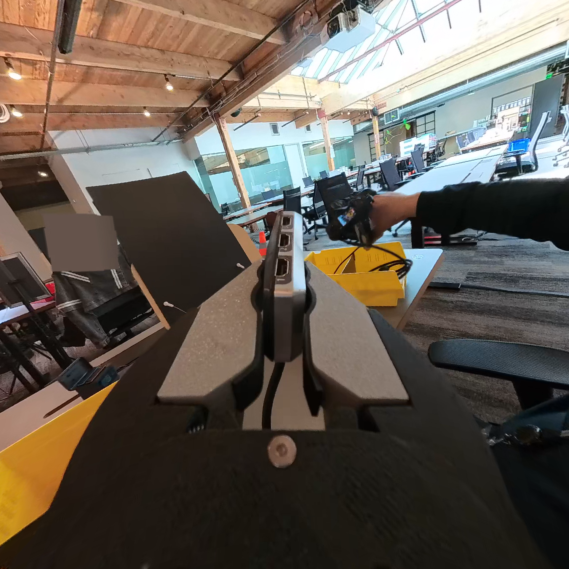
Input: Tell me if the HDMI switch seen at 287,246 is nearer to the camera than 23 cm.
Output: Yes
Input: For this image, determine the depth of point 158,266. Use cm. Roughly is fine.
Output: Around 62 cm
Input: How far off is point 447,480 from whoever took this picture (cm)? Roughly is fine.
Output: Around 5 cm
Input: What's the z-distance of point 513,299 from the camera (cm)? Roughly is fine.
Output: Around 161 cm
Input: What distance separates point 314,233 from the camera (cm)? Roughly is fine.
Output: Around 483 cm
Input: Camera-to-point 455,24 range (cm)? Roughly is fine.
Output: Around 467 cm
